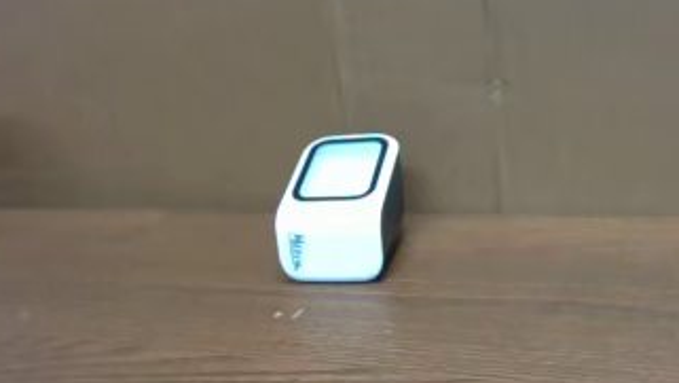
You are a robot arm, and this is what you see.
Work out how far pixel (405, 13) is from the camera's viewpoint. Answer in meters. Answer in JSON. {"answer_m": 0.621}
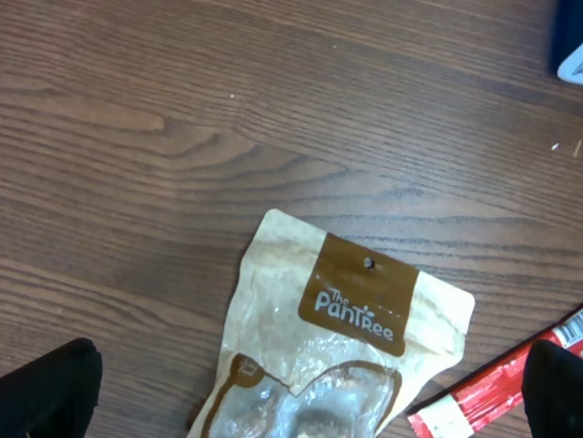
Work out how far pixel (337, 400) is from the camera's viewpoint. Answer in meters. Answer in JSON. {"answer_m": 0.251}
